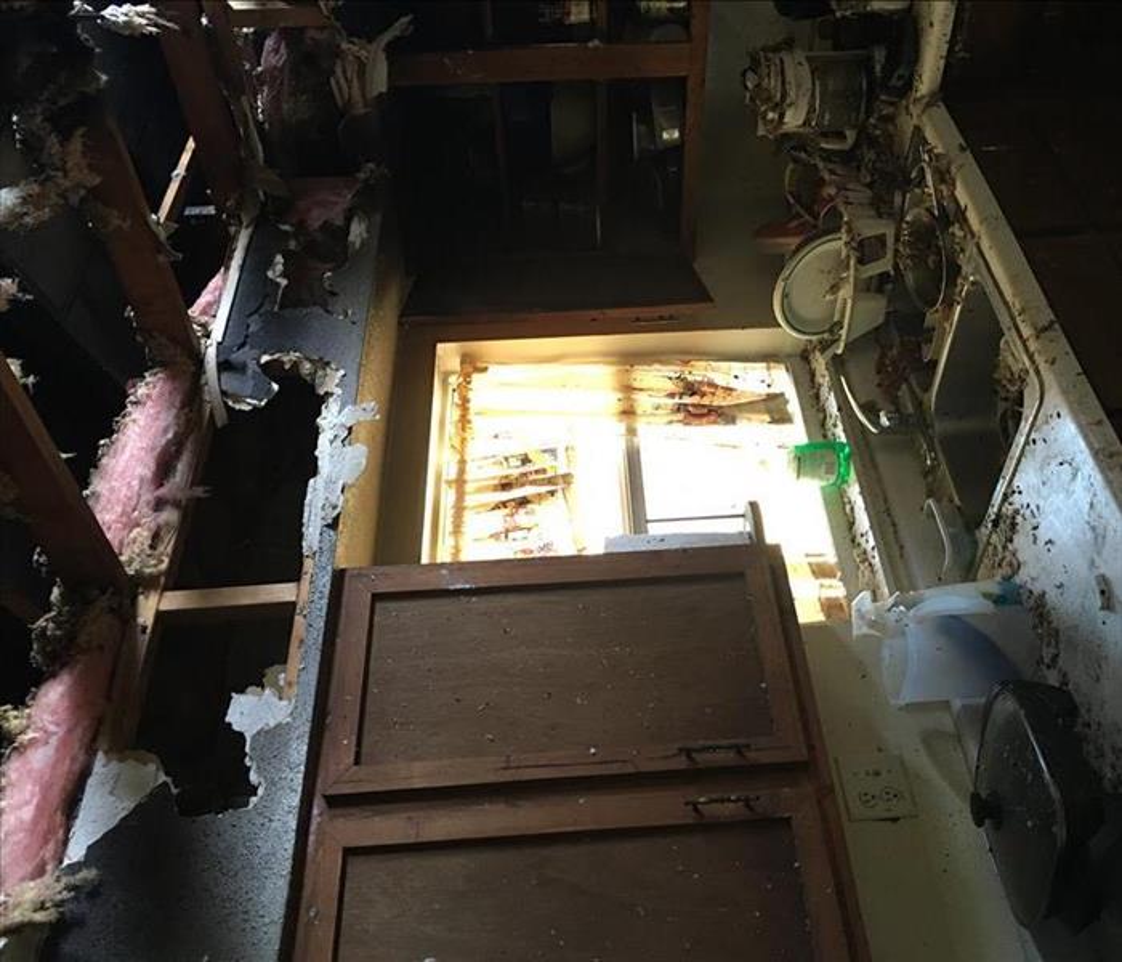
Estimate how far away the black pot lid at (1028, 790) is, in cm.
151.7
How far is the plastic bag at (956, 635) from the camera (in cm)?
180.7
